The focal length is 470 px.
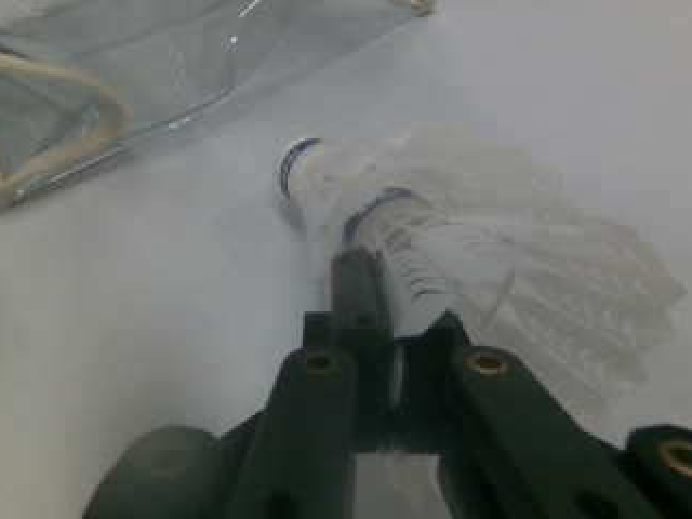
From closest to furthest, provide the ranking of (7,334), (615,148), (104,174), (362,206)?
(362,206) < (7,334) < (615,148) < (104,174)

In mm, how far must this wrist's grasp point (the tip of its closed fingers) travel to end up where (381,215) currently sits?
25

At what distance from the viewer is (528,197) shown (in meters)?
0.151

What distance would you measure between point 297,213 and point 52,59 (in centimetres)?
21.1

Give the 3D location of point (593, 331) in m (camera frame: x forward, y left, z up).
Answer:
(0.112, -0.058, -0.017)

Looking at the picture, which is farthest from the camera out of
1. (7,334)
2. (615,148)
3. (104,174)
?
(104,174)

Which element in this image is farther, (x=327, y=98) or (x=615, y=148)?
(x=327, y=98)

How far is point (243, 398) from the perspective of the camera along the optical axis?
0.136m

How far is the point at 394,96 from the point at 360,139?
0.112ft

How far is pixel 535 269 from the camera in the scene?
11.5 centimetres

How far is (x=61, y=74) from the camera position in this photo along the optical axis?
169 millimetres

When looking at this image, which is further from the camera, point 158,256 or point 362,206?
point 158,256

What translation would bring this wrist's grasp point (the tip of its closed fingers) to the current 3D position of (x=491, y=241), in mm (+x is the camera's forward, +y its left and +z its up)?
(4, -30, 11)

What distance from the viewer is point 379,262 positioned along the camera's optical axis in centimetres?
11.0

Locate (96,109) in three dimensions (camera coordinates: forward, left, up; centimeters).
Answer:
(21.3, 11.6, 7.0)

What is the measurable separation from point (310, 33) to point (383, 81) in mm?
66

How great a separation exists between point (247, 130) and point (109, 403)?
0.429 feet

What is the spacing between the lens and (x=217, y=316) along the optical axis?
154 mm

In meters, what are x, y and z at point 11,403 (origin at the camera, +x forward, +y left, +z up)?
(0.142, 0.104, -0.045)

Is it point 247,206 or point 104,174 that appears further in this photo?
point 104,174

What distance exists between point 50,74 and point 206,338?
11.2 cm

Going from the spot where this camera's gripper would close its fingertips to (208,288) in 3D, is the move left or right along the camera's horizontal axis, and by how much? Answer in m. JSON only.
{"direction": "left", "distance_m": 0.053}

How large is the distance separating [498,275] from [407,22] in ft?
0.659

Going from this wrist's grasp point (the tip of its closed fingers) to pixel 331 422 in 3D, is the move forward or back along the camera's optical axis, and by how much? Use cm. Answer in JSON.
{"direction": "back", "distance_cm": 5.3}

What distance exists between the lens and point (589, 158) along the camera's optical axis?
0.183m

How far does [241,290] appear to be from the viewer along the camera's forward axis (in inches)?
6.32

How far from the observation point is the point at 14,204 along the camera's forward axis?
7.84 inches
